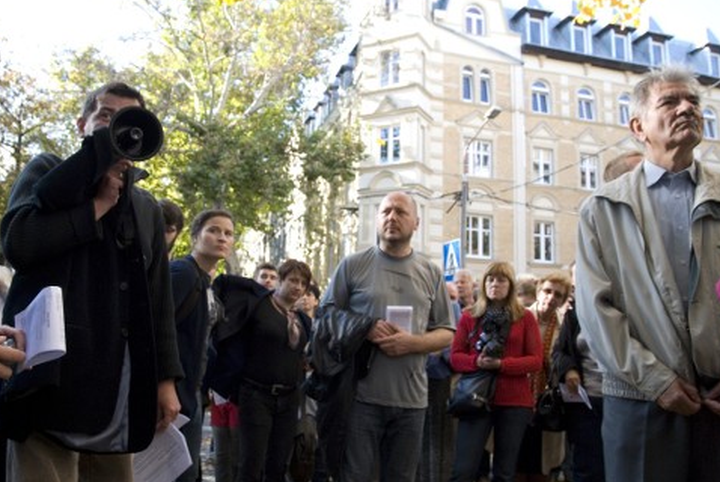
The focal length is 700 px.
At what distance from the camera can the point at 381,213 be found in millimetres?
4838

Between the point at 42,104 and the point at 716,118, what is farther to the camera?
the point at 716,118

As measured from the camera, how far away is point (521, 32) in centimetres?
3704

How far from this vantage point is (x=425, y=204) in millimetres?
31735

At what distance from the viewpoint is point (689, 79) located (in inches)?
130

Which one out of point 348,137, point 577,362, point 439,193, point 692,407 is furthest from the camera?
point 439,193

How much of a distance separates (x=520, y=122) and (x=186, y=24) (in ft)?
60.3

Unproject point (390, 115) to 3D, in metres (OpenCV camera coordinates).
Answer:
(1.42, -5.85, 32.36)

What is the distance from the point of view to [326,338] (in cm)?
446

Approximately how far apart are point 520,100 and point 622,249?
109 ft

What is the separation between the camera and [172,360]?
2973mm

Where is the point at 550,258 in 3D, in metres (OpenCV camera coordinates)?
(9.28, 0.84, 34.47)

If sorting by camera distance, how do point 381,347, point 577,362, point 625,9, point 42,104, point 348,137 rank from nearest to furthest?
point 381,347, point 577,362, point 625,9, point 42,104, point 348,137

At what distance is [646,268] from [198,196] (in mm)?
20084

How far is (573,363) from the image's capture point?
5646mm

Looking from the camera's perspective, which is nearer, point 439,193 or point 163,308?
point 163,308

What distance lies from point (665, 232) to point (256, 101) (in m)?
21.3

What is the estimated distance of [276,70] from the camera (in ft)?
75.2

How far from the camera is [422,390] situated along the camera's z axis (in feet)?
15.1

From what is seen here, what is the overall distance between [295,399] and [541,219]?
3042cm

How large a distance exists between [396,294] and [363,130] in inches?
1064

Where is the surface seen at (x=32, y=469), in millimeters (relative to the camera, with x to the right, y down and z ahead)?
(-1133, 789, 2367)

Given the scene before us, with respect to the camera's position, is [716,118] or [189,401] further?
[716,118]
